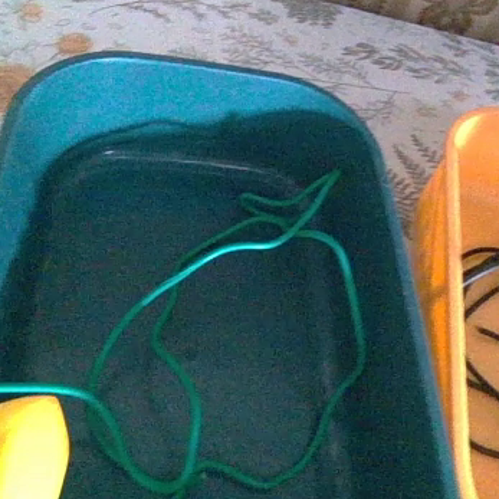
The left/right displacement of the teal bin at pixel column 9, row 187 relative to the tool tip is 10.8 cm to the left.
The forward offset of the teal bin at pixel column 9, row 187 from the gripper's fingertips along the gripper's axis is 12.6 cm.
